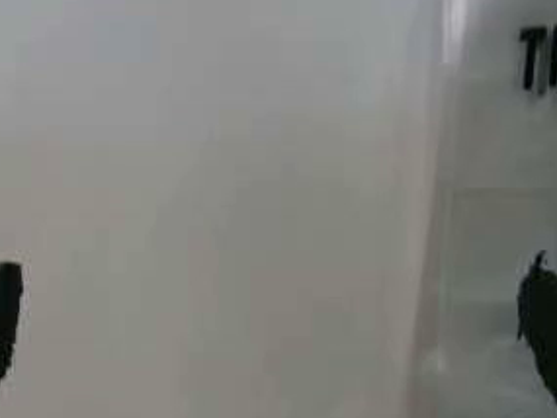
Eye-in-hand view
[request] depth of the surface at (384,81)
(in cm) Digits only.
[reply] 46.3
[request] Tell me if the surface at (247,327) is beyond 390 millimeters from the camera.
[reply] Yep
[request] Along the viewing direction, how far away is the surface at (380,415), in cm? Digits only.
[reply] 51.6
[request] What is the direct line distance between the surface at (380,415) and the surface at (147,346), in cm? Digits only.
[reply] 19.3
